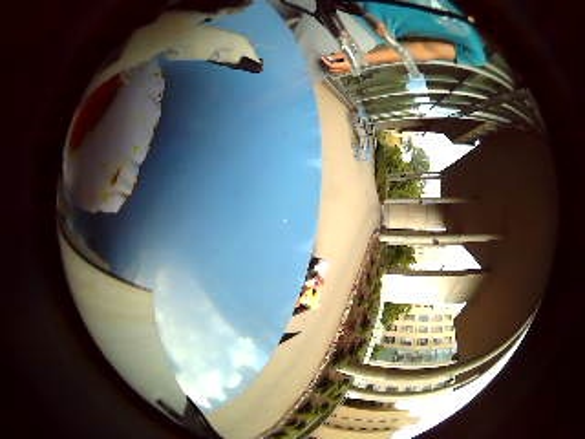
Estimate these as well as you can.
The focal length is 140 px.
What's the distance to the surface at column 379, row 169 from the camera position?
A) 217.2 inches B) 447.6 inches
A) 217.2 inches
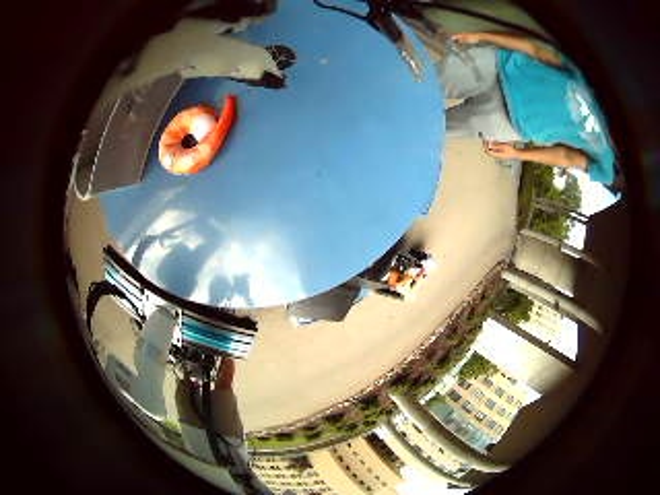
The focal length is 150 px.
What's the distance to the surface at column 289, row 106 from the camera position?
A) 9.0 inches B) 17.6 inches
A) 9.0 inches
